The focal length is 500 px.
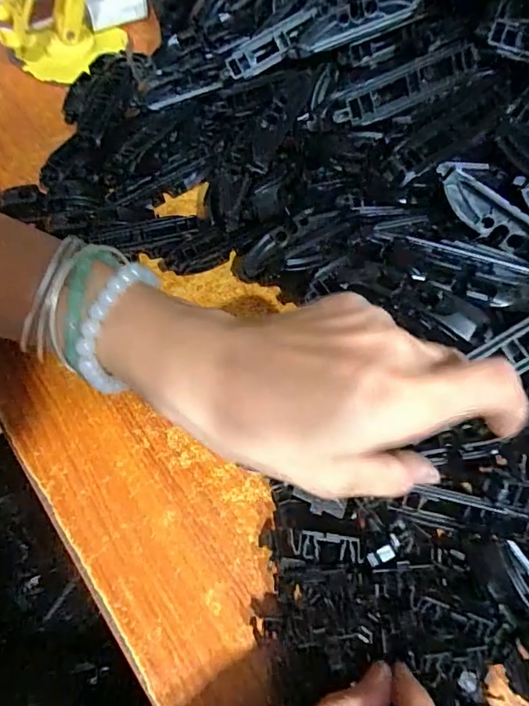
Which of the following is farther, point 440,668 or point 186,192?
point 186,192

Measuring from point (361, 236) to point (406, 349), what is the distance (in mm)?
108

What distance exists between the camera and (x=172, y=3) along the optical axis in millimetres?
371

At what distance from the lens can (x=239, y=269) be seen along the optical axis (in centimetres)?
30.6

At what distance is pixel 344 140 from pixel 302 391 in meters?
0.171

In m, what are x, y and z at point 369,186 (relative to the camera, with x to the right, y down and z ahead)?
(0.056, -0.092, 0.274)

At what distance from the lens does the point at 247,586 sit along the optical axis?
0.769 feet

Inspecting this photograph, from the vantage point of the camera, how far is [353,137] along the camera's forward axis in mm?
275

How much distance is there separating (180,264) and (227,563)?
0.164 m

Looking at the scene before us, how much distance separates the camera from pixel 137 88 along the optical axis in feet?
1.091

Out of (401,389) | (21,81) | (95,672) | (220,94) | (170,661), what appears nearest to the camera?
(401,389)

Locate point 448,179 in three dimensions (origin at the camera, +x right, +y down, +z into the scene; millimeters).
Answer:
(89, -86, 247)

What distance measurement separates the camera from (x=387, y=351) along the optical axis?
0.579ft

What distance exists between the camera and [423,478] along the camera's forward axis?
214 mm

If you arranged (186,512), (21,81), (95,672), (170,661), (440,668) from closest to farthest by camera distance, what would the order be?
(440,668), (170,661), (186,512), (21,81), (95,672)

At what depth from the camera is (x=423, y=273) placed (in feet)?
0.801

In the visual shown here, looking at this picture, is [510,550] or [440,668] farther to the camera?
[510,550]

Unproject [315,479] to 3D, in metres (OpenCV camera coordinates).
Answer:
(0.018, 0.046, 0.188)

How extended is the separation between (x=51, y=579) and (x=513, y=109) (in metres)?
0.736

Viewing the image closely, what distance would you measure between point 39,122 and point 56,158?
0.067 meters

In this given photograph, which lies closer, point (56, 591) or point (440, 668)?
point (440, 668)

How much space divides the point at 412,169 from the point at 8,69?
353mm

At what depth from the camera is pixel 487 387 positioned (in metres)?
0.172
